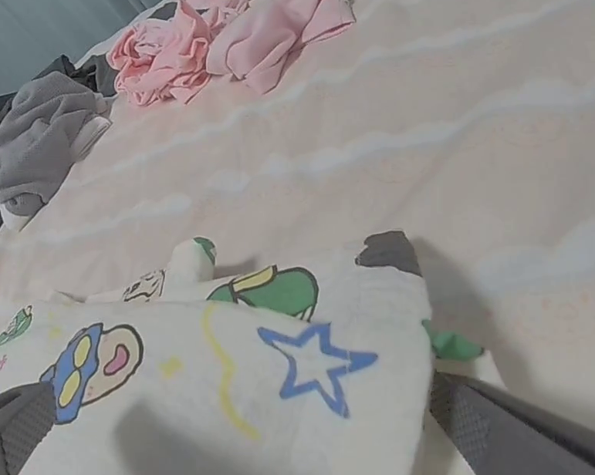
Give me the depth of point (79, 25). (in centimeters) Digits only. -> 144.5
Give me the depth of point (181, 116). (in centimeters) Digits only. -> 34.3
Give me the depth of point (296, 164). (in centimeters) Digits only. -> 20.9
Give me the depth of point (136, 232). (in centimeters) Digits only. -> 25.2
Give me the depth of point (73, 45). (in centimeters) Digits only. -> 153.0
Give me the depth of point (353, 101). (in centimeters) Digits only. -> 21.8
